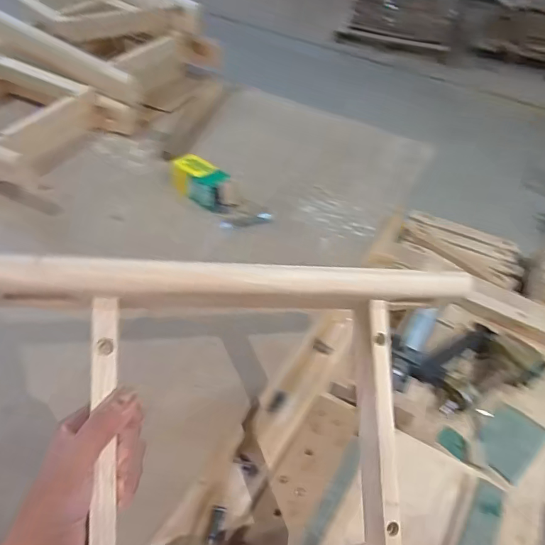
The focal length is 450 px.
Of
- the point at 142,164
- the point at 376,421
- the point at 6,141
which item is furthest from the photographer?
the point at 142,164

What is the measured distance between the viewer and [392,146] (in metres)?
1.209

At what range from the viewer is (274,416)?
27.09 inches

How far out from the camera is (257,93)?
144.3 centimetres

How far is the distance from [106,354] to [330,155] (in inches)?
34.60

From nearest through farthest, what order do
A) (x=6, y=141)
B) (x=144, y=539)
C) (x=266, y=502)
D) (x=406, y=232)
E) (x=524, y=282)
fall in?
(x=144, y=539) → (x=266, y=502) → (x=6, y=141) → (x=524, y=282) → (x=406, y=232)

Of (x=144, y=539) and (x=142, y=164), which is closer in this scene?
(x=144, y=539)

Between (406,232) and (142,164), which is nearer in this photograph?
(142,164)

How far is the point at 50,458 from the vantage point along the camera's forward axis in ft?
1.199

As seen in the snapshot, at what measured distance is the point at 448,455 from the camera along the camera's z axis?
0.709 meters

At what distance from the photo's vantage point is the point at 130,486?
39.3 centimetres

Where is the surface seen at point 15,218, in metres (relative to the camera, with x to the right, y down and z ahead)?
(-0.503, -0.103, 0.934)

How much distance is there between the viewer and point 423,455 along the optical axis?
0.709m

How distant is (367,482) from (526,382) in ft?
1.745

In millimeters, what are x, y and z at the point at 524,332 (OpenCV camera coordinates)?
(527, 126, 901)

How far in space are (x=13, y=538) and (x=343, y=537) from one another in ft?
1.496

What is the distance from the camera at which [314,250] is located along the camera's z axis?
87.3 cm

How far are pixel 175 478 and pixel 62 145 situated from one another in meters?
0.756

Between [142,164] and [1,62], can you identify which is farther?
[1,62]

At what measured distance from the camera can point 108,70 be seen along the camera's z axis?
1055mm

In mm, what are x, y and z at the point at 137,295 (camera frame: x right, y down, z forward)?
(-118, 22, 405)

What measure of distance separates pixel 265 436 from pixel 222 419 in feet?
0.277

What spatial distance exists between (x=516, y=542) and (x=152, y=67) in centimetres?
129.3
